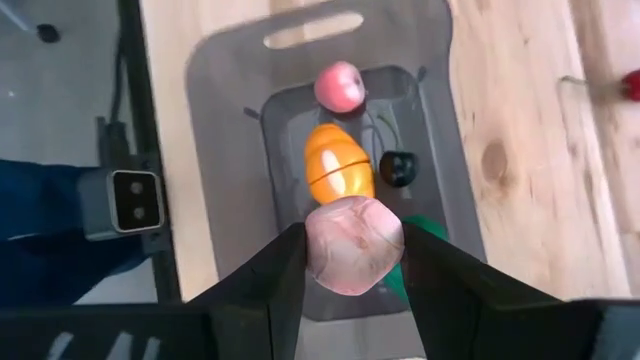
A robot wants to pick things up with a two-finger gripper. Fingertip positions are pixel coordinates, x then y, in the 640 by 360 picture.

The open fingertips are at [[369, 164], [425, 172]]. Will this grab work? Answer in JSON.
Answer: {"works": true}

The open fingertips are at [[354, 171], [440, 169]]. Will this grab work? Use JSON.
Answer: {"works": true}

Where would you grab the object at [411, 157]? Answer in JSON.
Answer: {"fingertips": [[370, 147], [421, 192]]}

